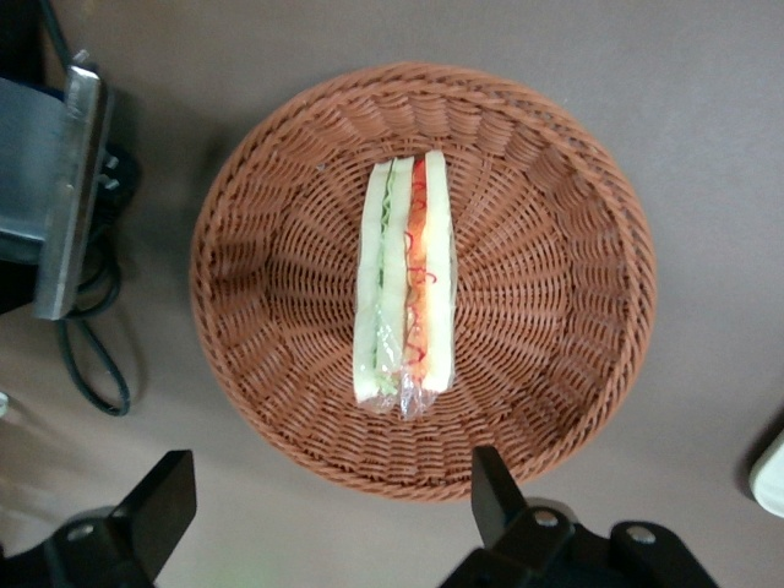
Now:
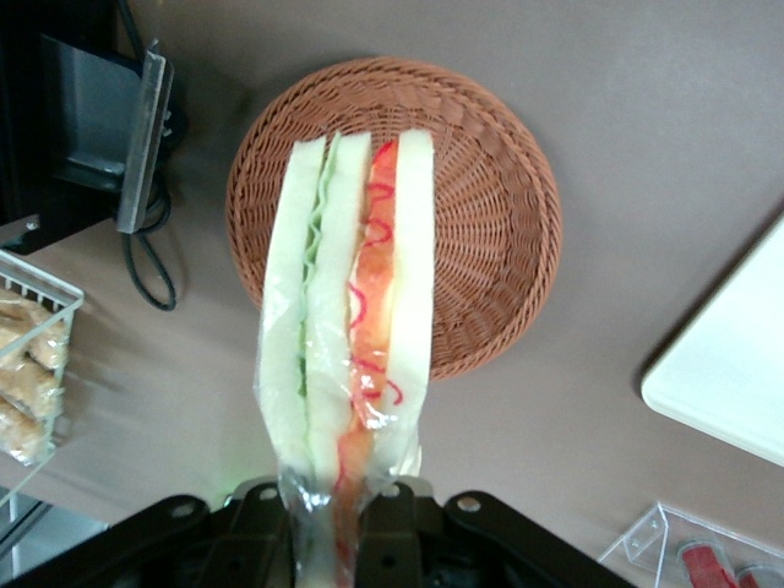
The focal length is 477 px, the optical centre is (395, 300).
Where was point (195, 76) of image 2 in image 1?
[149, 112]
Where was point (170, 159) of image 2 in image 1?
[120, 220]
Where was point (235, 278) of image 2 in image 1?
[206, 370]
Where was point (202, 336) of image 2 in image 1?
[166, 445]
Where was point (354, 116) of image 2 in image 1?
[360, 152]
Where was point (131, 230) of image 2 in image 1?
[56, 315]
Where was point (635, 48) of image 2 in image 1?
[727, 44]
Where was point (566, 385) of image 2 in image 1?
[647, 484]
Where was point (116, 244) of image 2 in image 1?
[51, 333]
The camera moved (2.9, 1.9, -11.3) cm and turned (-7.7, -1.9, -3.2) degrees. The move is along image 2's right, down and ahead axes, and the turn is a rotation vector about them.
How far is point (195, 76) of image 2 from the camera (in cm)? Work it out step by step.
In image 1: (149, 112)
Lens distortion: small
With the camera's turn undone = (149, 112) rotated by (7.7, 1.9, 3.2) degrees = (166, 23)
Shift in y = 23 - 76 = -53 px
Pixels from centre = 23 - 300 = -277 px
Depth = (focal length * move down - pixels from centre * move ahead) / shift = (477 * 1.9 - (-277) * (-11.3)) / (-53) = (906.3 - 3130.1) / (-53) = -2223.8 / (-53) = 42.0 cm
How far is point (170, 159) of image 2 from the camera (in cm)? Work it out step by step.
In image 1: (120, 220)
Lens distortion: small
With the camera's turn undone = (120, 220) rotated by (7.7, 1.9, 3.2) degrees = (138, 139)
Shift in x = 138 - 170 = -32 px
Pixels from centre = 138 - 395 = -257 px
Depth = (focal length * move right - pixels from centre * move ahead) / shift = (477 * 2.9 - (-257) * (-11.3)) / (-32) = (1383.3 - 2904.1) / (-32) = -1520.8 / (-32) = 47.5 cm
